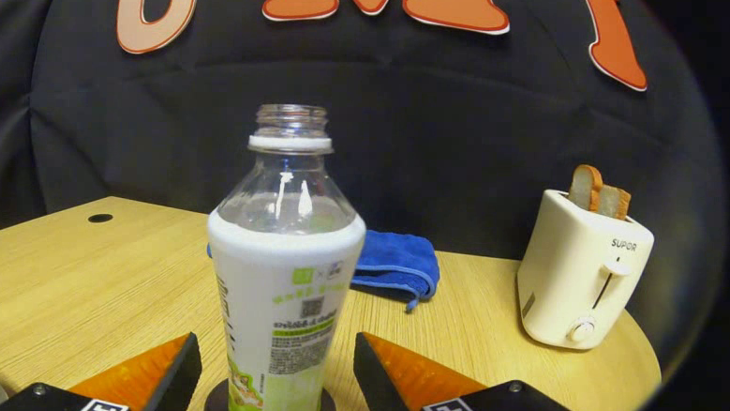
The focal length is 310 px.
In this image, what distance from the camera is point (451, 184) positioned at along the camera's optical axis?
15.93 inches

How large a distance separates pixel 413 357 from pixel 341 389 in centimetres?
11.5

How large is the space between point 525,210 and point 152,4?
74.4cm

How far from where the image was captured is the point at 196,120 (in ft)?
1.349

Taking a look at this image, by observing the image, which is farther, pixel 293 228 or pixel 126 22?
pixel 126 22

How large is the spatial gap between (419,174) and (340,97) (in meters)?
0.155

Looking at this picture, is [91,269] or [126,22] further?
[126,22]

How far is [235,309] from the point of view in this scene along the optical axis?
0.089 meters

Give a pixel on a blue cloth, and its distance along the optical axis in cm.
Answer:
[397,261], 35.1 cm

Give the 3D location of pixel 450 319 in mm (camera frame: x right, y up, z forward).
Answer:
(102, -137, 303)

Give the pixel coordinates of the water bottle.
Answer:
(282, 279)

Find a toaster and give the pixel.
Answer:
(578, 272)

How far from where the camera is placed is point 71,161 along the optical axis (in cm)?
45.0

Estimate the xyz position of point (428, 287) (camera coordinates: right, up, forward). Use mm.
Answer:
(77, -102, 328)

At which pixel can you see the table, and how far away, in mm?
(85, 290), 215 mm

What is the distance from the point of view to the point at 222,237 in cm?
8.1

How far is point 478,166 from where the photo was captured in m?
0.386

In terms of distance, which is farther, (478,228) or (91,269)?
(478,228)

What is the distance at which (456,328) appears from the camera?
28.8cm

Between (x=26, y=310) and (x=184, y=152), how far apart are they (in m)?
0.383

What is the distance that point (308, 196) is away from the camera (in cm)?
8.8
